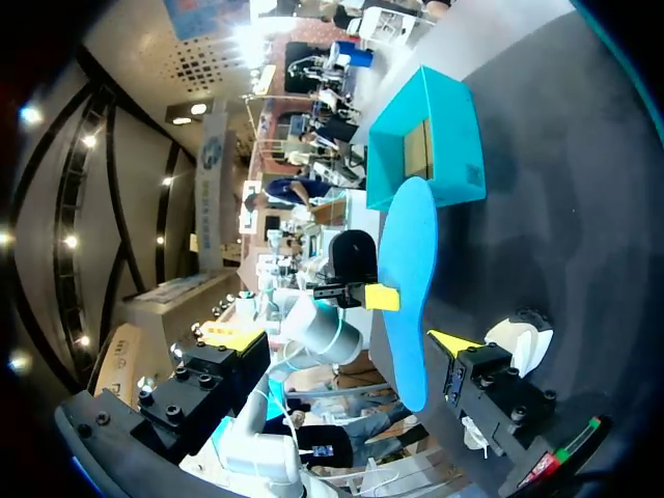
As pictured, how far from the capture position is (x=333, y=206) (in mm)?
1485

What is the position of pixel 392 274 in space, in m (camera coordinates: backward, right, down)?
(-0.227, 0.048, 0.020)

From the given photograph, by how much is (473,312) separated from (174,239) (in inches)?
296.08

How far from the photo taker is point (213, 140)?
16.062 ft

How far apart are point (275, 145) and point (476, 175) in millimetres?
6696

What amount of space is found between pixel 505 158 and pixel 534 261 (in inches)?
7.96

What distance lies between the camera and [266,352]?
0.106 m

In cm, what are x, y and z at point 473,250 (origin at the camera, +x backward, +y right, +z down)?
(-41.1, 27.0, -1.0)

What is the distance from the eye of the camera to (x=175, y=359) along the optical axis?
319.5 cm

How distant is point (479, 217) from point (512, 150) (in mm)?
160

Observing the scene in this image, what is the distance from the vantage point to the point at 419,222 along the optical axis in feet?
0.623

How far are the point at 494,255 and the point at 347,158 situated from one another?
295.9cm

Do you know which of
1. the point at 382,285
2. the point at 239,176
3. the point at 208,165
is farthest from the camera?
the point at 239,176

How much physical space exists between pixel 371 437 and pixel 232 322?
4.944m

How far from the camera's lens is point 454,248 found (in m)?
0.473

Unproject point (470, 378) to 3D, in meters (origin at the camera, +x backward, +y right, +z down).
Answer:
(-0.062, 0.046, 0.046)

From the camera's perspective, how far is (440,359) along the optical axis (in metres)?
0.088

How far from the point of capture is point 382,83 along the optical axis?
266.4 cm

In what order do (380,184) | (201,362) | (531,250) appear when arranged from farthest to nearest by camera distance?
(380,184) → (531,250) → (201,362)

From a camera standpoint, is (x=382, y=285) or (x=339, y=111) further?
(x=339, y=111)

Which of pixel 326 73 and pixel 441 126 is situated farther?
pixel 326 73

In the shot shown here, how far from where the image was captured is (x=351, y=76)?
14.395ft

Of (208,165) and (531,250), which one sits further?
(208,165)
